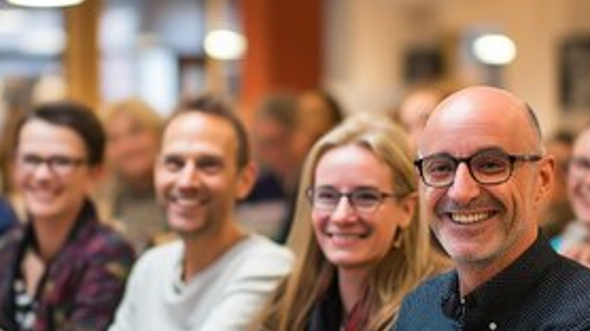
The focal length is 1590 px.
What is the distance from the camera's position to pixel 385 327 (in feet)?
8.84

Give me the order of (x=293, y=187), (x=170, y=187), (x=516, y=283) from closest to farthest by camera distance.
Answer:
(x=516, y=283)
(x=170, y=187)
(x=293, y=187)

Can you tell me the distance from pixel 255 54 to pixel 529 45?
3554 mm

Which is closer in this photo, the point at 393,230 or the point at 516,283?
the point at 516,283

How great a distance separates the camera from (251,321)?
3120 mm

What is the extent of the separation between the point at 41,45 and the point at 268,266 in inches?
463

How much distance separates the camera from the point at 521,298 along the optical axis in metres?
2.20

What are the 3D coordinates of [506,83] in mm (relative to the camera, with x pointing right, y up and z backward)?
(1768, 683, -13362)

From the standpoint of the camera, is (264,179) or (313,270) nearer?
(313,270)

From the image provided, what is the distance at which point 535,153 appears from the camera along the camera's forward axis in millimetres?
2291

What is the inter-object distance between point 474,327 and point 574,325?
0.16m

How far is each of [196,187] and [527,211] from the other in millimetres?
1265

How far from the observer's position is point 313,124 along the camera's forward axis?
6713 mm

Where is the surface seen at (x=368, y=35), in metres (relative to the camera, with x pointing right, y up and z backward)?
(0.68, 1.22, -14.87)

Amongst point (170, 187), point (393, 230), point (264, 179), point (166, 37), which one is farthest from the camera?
point (166, 37)

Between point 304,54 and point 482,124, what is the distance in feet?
25.6

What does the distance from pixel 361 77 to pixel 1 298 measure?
11.1 metres

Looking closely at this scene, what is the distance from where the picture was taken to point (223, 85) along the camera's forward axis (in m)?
15.3

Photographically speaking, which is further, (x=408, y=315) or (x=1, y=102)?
(x=1, y=102)

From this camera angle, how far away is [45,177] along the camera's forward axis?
384 cm

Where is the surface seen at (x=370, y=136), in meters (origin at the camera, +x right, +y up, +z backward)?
(0.14, 0.05, -2.92)

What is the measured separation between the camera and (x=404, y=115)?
6.12 metres

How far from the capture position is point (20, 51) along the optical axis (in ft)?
47.9
